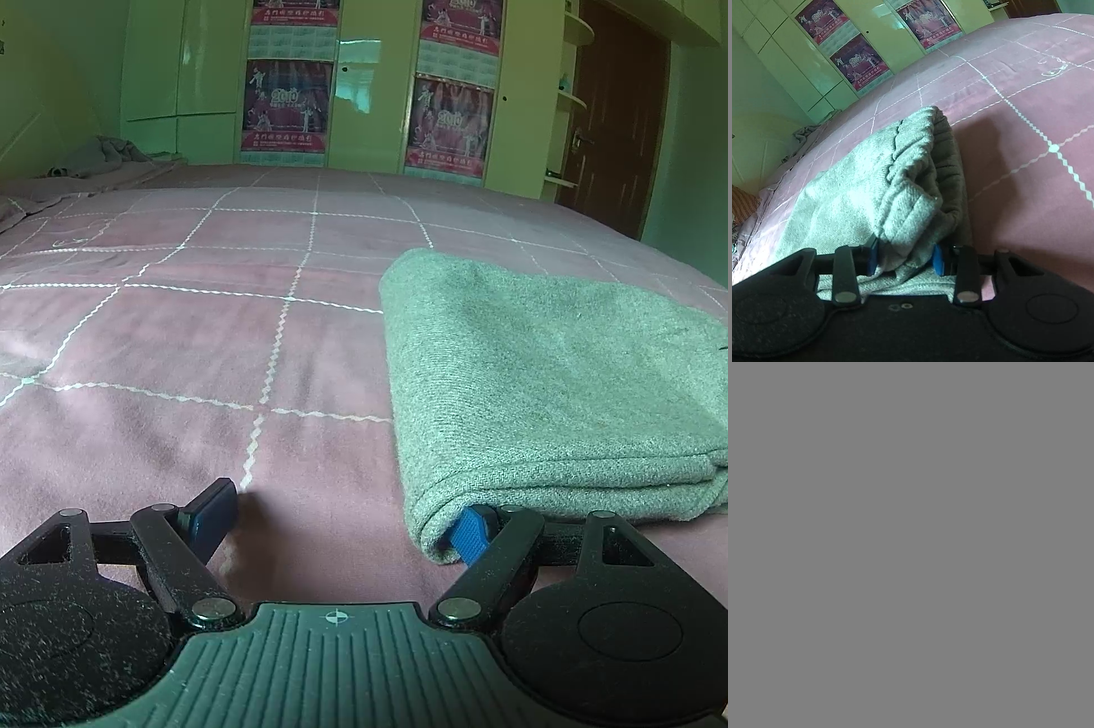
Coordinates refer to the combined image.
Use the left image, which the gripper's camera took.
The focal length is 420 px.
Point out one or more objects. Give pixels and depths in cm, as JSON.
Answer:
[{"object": "crumpled grey blanket", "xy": [108, 158], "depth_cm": 109.0}, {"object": "brown door", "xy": [612, 112], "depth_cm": 203.0}]

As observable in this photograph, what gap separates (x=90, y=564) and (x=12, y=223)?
809 mm

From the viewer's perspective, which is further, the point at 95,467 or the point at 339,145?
the point at 339,145

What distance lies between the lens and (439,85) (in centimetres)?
170.0

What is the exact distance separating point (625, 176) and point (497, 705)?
317.2cm

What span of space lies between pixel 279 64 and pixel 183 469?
2086mm

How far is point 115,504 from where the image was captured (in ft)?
0.45

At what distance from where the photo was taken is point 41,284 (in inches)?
12.11

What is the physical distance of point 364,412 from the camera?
20.9 cm

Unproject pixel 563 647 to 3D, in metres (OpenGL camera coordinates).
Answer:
(0.031, -0.041, -0.046)

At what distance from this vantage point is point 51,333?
0.24m

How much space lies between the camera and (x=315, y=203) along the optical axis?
641 millimetres

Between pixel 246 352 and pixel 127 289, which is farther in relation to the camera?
pixel 127 289

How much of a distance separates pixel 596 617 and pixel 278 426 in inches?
6.38

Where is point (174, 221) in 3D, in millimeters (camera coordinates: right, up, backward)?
(-254, 196, -502)

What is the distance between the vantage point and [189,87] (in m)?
1.58

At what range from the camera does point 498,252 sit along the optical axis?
52.2 centimetres

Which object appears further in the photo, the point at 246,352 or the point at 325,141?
the point at 325,141
